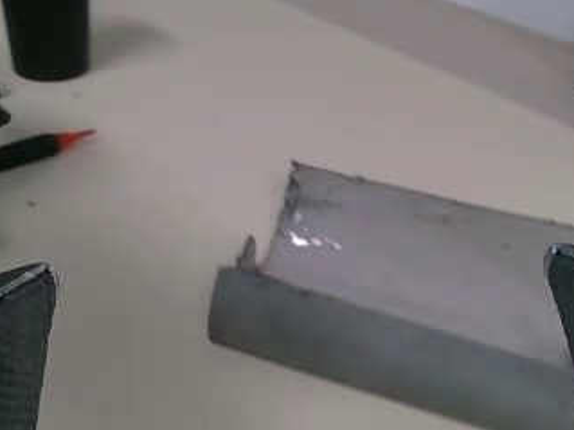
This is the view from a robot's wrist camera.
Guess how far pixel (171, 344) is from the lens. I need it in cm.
30 centimeters.
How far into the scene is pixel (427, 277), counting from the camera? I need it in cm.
35 centimeters.
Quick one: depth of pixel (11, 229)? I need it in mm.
360 millimeters.
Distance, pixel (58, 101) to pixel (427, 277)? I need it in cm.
30 centimeters.
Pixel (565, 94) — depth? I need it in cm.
61 centimeters.
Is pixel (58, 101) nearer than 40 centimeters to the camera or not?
No.
